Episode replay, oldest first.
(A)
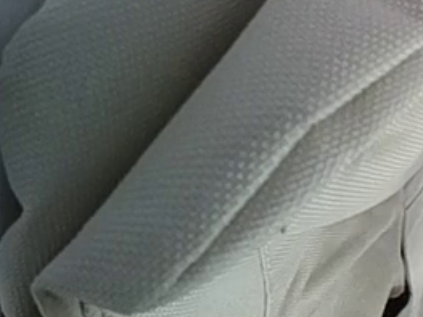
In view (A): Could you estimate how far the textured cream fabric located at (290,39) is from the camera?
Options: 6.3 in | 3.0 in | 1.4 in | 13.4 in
3.0 in
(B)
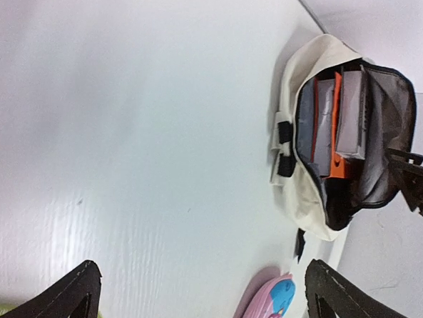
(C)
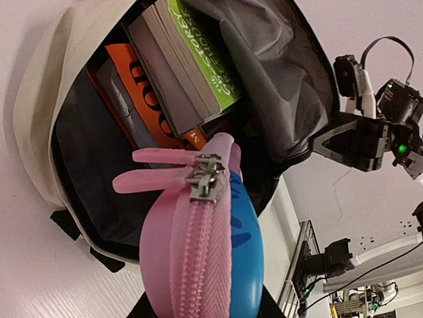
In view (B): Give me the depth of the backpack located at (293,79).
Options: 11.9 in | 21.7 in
11.9 in
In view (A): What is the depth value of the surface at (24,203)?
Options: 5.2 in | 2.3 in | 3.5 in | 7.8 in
3.5 in
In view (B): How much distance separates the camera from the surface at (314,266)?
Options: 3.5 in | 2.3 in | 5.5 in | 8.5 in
3.5 in
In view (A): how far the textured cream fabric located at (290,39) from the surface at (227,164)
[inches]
0.8 in
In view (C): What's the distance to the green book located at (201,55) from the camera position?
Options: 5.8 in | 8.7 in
8.7 in
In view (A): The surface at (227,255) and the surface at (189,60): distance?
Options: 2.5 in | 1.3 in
1.3 in
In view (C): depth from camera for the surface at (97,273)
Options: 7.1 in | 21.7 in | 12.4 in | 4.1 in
7.1 in
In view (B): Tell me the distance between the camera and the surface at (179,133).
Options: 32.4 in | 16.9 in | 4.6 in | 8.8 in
8.8 in
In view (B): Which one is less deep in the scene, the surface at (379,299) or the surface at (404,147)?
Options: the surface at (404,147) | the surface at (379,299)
the surface at (404,147)
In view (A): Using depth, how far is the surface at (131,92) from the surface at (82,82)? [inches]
0.3 in
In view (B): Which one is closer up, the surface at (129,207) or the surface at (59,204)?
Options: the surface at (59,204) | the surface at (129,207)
the surface at (59,204)
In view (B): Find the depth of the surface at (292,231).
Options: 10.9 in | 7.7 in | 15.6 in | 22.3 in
15.6 in
